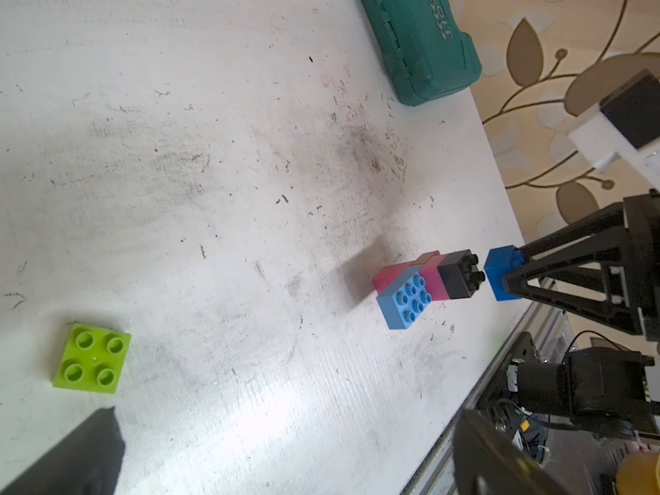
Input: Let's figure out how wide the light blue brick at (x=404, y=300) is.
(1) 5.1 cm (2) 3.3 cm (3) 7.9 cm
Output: 1
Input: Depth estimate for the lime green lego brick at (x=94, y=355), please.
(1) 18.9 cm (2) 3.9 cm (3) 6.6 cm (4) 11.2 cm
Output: 1
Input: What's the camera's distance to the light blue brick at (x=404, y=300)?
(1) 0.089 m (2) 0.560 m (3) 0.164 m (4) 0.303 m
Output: 4
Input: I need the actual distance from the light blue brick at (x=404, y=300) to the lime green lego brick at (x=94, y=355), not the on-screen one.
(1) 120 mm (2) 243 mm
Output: 2
